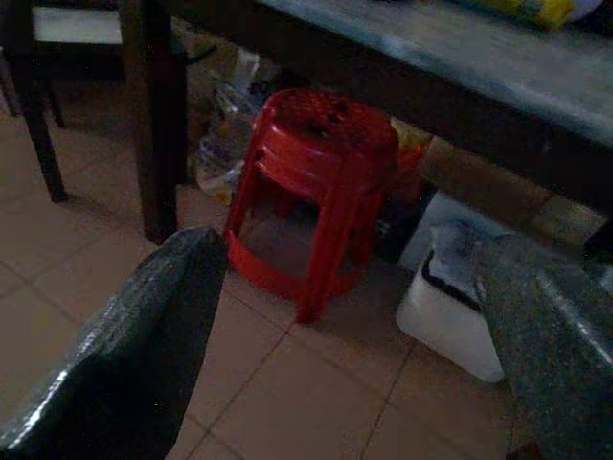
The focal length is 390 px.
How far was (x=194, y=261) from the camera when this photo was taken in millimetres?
79

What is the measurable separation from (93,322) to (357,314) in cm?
97.7

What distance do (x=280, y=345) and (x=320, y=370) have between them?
0.107 meters

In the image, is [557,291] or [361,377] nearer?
[557,291]

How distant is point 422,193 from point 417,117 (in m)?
0.592

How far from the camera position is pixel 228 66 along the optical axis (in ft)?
3.762

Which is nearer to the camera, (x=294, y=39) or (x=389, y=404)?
(x=294, y=39)

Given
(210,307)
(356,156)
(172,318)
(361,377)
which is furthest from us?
(361,377)

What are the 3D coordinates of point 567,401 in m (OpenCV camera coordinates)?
(0.044, 0.030, 0.066)

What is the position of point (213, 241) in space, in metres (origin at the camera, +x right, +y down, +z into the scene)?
(-0.023, 0.004, 0.094)

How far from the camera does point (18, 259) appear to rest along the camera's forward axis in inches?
36.16

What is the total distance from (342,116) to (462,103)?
0.394 meters

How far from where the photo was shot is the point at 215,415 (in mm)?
775

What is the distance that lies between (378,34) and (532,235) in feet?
2.332

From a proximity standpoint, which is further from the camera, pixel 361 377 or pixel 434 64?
pixel 361 377

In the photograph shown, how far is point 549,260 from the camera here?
3.10 inches

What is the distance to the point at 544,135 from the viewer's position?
1.362 feet

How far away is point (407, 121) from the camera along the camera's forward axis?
49.6 centimetres

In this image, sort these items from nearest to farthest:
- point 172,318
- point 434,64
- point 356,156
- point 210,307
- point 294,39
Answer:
point 172,318 → point 210,307 → point 434,64 → point 294,39 → point 356,156

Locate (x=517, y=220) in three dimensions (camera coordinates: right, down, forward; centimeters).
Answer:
(50.4, -1.2, 92.6)

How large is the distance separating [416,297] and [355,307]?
179 millimetres

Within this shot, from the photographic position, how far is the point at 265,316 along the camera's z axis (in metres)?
0.946

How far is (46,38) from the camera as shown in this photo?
87.5cm
